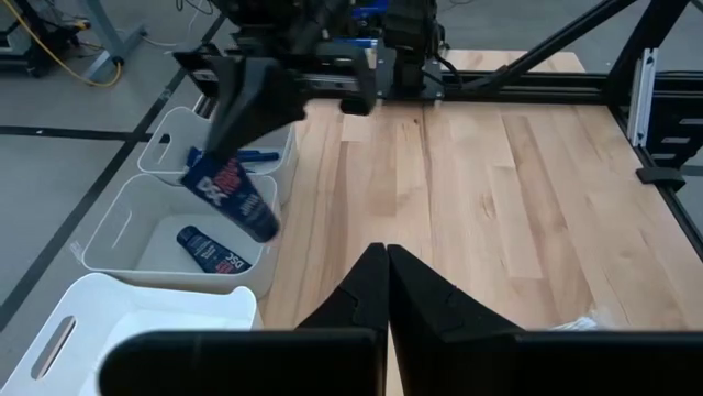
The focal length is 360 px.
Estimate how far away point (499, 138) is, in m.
0.590
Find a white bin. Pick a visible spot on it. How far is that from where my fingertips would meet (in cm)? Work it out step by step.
Where the fingertips would meet: at (387, 263), depth ≈ 11.0 cm
White bin: at (135, 252), depth ≈ 44.9 cm
Forward = object depth − fingertip depth = 44.9 − 11.0 = 33.9 cm
Right of the fingertips ≈ -28.9 cm
Down from the fingertips ≈ 4.6 cm
Distance = √(forward² + right² + down²) = √(33.9² + (-28.9)² + 4.6²) = 44.8 cm
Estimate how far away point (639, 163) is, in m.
0.549
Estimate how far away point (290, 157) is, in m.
0.512
